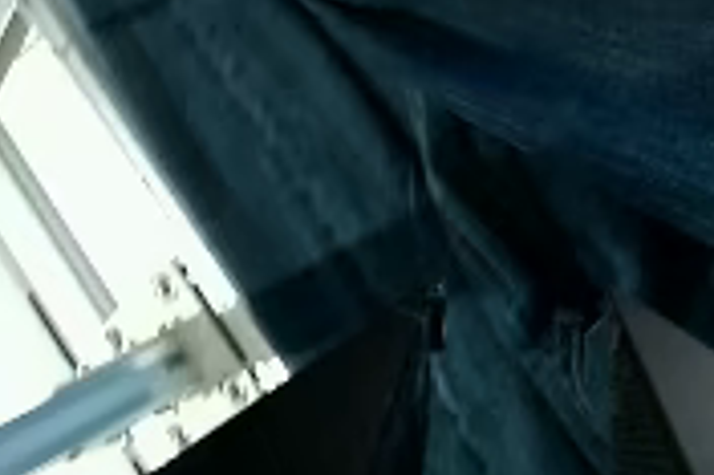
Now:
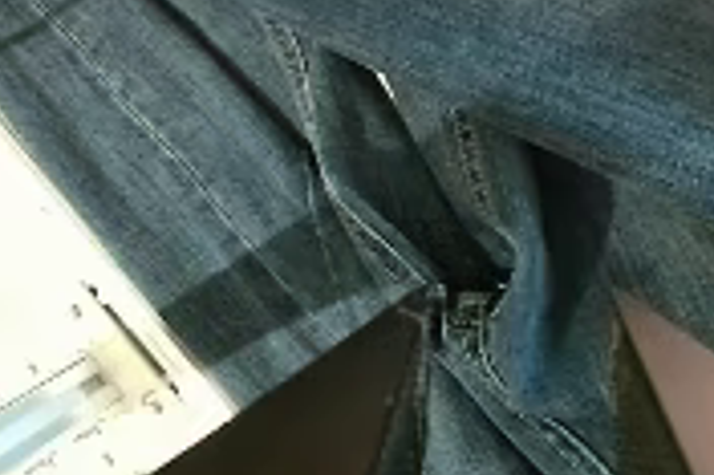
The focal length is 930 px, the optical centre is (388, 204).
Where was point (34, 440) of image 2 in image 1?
[114, 410]
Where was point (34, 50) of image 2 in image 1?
[153, 27]
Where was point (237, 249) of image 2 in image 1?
[331, 242]
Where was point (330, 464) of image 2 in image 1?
on the gripper
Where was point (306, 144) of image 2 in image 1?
[413, 144]
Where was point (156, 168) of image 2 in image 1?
[259, 153]
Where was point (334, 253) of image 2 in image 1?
[430, 256]
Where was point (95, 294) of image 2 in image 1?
[184, 273]
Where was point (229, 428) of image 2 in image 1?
on the gripper
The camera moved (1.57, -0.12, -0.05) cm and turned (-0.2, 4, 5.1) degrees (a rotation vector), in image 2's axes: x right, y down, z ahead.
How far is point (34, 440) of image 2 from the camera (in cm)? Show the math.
In image 1: (114, 410)
Lens distortion: small
Corrected for the turn = (114, 410) rotated by (0.2, -4, -5.1) degrees = (62, 438)
Disparity in x = 62 − 34 = 28 px
Pixels from centre = 62 − 388 = -326 px
Depth = (focal length × move right − pixels from centre × move ahead) / disparity = (930 × 1.57 − (-326) × (-0.05)) / 28 = (1460.1 − 16.3) / 28 = 1443.8 / 28 = 51.6 cm
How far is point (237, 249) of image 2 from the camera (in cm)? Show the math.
In image 1: (331, 242)
Lens distortion: small
Corrected for the turn = (331, 242) rotated by (0.2, -4, -5.1) degrees = (269, 247)
Disparity in x = 269 − 237 = 32 px
Pixels from centre = 269 − 388 = -119 px
Depth = (focal length × move right − pixels from centre × move ahead) / disparity = (930 × 1.57 − (-119) × (-0.05)) / 32 = (1460.1 − 5.95) / 32 = 1454.15 / 32 = 45.4 cm
